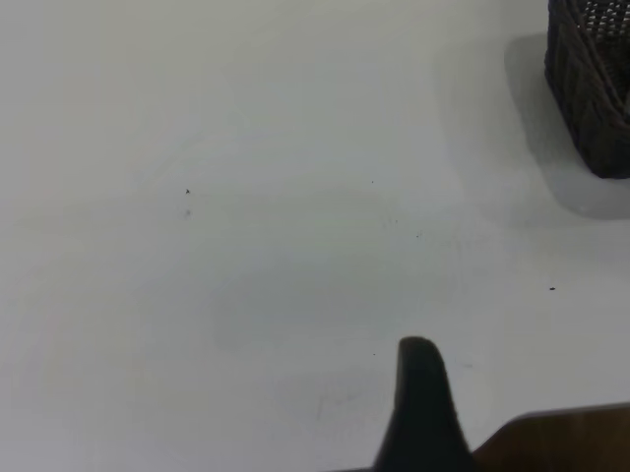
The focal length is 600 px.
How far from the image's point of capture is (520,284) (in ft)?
1.49

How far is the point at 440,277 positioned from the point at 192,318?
0.19m

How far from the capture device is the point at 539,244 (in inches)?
18.57

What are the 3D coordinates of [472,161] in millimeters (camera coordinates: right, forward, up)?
(127, 509, 69)

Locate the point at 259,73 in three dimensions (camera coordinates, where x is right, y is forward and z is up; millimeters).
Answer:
(-57, 554, 156)

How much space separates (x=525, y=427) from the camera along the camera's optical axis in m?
0.41

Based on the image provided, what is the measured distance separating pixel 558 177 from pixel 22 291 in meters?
0.43

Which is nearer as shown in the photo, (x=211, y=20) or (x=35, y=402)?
(x=35, y=402)

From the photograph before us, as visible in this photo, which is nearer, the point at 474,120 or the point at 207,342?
the point at 207,342

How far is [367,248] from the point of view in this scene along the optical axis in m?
0.47

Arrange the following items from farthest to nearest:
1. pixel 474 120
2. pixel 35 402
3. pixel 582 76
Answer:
pixel 474 120, pixel 582 76, pixel 35 402

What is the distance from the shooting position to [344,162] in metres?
0.51

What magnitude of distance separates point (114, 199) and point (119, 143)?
0.06m

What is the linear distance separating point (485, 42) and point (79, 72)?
377 mm

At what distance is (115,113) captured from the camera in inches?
20.90

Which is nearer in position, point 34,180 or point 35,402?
point 35,402

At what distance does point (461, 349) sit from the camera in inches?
16.90

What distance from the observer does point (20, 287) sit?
452 mm

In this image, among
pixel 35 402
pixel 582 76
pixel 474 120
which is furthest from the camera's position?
pixel 474 120

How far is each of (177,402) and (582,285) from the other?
0.30 m

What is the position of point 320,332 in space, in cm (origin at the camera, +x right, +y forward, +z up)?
(-0.1, 43.5, -6.5)

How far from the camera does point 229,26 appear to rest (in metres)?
0.58

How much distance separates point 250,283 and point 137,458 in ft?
0.46
